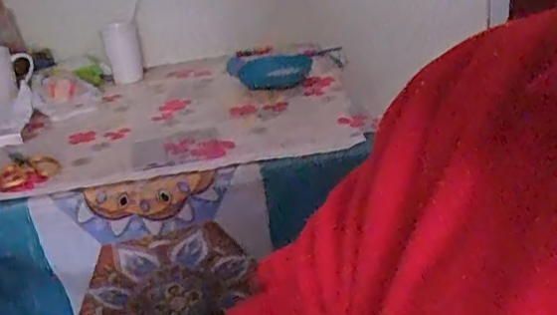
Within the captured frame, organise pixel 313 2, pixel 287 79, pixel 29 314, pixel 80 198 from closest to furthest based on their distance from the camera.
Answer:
pixel 80 198, pixel 29 314, pixel 287 79, pixel 313 2

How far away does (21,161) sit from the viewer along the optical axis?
884 mm

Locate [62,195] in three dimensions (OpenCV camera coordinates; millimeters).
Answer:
(-295, 52, 789)

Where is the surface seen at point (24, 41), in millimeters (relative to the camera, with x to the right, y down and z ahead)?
(-531, -242, 1211)

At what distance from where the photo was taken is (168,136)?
3.018ft

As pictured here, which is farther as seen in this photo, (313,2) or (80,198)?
(313,2)

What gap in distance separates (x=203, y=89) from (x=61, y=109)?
0.884 ft

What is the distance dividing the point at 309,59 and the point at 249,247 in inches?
18.01

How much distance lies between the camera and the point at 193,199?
0.80 metres

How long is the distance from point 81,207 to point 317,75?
0.53 m

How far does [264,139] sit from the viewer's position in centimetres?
86.0

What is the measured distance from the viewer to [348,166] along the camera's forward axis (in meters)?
0.85

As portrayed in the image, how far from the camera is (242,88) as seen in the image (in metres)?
1.08

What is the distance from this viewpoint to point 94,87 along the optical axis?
1135 mm

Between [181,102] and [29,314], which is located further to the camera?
[181,102]

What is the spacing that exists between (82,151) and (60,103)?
0.19m

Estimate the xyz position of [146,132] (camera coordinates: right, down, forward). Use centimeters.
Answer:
(-21.5, -4.1, 94.6)

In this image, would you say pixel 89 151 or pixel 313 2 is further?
pixel 313 2

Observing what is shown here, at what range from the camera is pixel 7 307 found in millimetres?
866

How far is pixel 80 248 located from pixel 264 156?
11.45 inches

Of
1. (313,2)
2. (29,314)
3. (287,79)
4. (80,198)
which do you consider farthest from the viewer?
(313,2)

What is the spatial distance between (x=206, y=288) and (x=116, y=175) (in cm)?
22.5

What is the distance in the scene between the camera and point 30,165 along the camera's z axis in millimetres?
864
